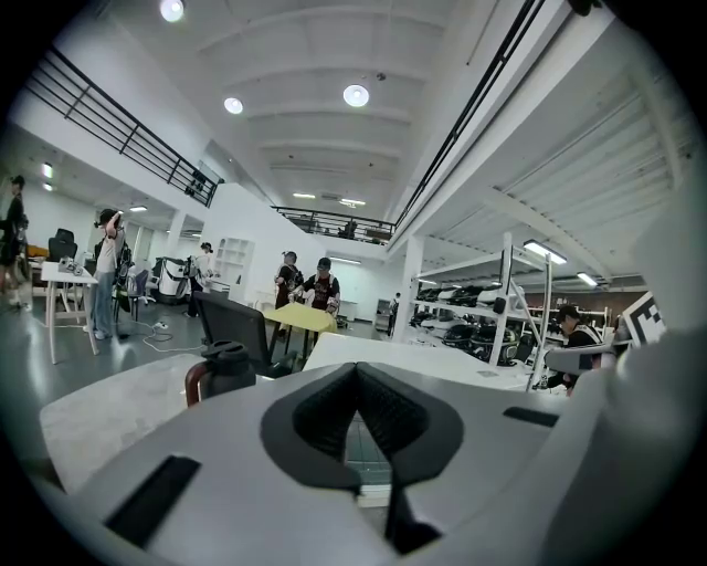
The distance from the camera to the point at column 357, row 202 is 704 centimeters.
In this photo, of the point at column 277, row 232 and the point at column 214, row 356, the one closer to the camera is the point at column 214, row 356.
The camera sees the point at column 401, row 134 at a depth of 378 centimeters.
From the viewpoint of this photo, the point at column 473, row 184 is 129 centimeters away.
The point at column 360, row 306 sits 578 centimeters from the camera.
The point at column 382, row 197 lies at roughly 654 centimeters from the camera.
